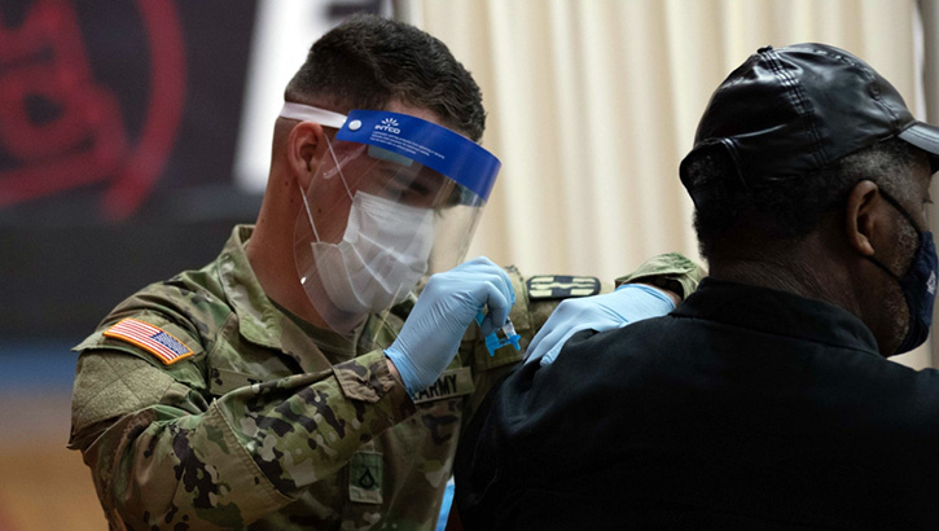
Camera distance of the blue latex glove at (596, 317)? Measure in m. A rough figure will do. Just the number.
1.39

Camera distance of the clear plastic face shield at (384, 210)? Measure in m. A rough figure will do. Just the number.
1.46

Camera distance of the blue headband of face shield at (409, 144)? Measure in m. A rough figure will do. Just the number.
1.45

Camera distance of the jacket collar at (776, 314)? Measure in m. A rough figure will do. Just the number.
1.14

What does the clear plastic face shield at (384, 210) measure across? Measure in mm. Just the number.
240

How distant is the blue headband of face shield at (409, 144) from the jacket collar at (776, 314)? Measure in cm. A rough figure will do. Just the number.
46

